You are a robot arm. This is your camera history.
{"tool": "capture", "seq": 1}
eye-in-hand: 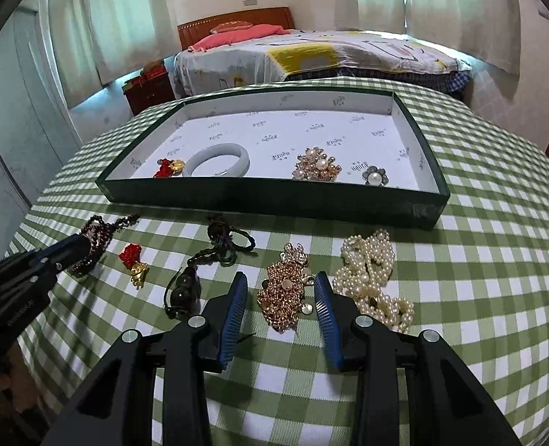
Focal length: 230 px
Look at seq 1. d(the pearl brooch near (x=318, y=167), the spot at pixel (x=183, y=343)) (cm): 15
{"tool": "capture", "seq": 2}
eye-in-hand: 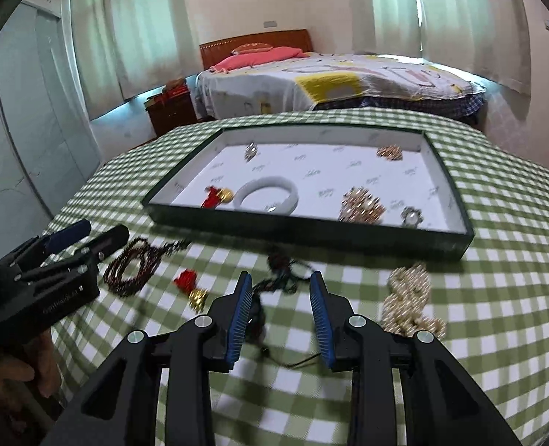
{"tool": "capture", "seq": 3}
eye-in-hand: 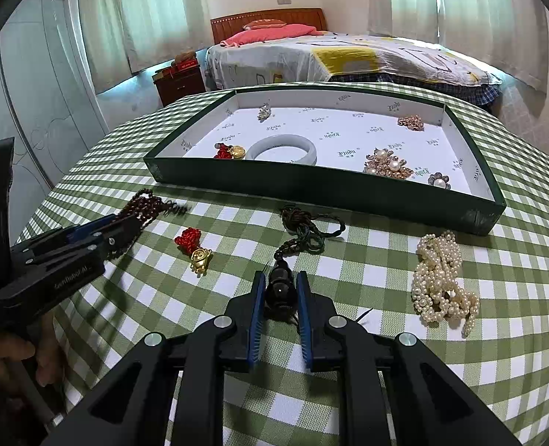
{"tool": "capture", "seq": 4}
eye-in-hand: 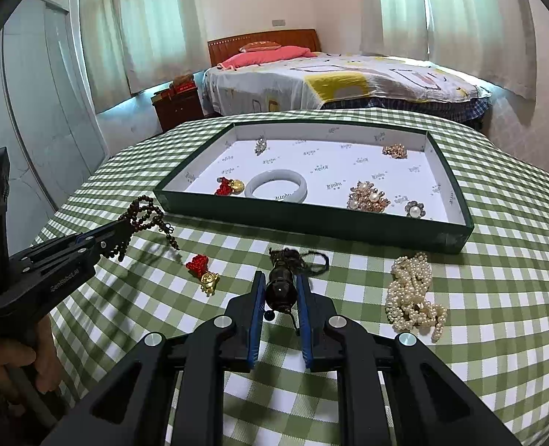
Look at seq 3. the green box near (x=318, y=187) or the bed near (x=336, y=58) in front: green box
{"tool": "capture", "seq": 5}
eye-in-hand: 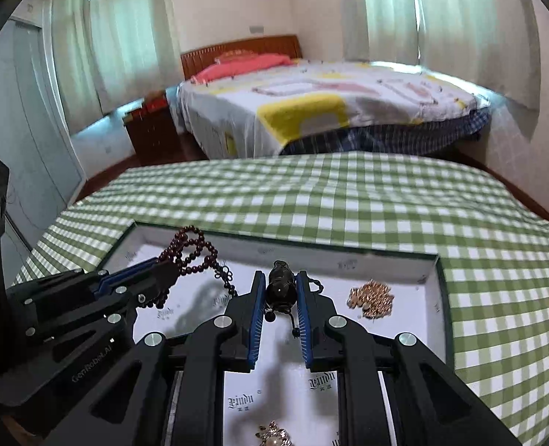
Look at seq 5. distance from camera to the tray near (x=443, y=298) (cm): 12
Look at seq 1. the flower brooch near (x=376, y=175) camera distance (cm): 16
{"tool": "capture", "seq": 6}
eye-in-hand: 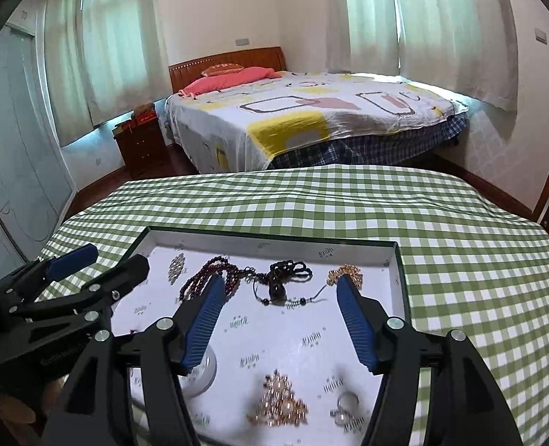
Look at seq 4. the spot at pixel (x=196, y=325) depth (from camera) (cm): 15
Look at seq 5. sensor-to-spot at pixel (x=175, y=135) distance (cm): 188
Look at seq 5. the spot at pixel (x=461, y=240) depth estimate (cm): 19
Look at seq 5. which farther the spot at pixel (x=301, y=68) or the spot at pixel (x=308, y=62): spot at pixel (x=308, y=62)
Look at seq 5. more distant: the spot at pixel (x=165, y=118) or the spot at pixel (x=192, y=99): spot at pixel (x=165, y=118)
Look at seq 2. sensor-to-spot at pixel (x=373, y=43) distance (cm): 138
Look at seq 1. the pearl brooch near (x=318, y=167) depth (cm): 17
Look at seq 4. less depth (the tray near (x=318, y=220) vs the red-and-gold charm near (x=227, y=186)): tray
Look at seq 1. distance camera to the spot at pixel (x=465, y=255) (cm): 12
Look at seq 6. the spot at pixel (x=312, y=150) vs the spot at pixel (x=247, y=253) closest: spot at pixel (x=247, y=253)
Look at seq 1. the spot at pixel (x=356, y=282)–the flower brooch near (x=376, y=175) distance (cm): 9
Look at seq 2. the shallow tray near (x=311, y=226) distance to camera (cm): 17
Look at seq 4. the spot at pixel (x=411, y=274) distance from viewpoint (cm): 14
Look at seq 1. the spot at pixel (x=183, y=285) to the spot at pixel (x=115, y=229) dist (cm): 13
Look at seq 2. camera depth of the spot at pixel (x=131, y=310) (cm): 17
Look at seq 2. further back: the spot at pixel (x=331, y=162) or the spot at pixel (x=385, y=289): spot at pixel (x=331, y=162)
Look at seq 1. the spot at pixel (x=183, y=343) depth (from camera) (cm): 6
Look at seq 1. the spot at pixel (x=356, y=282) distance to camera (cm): 11
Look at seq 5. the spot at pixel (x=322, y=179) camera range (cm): 34
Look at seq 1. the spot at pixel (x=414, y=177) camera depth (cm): 17
